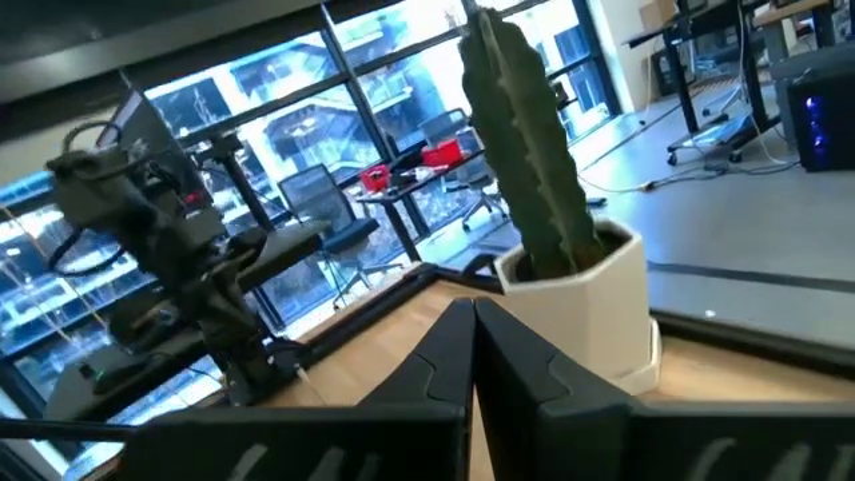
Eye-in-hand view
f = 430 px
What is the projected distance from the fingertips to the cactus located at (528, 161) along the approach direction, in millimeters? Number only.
265
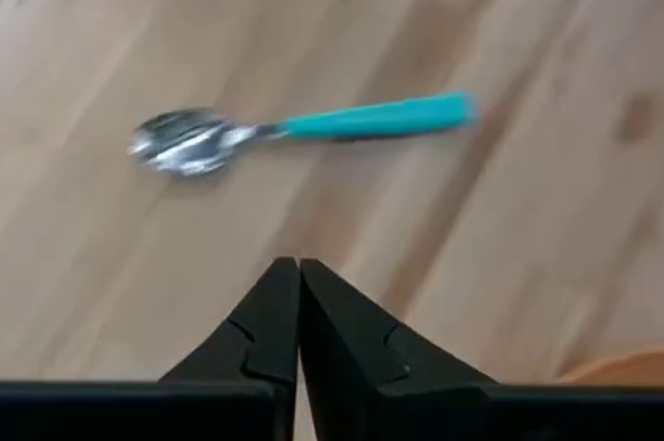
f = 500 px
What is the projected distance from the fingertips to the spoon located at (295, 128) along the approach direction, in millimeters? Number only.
192
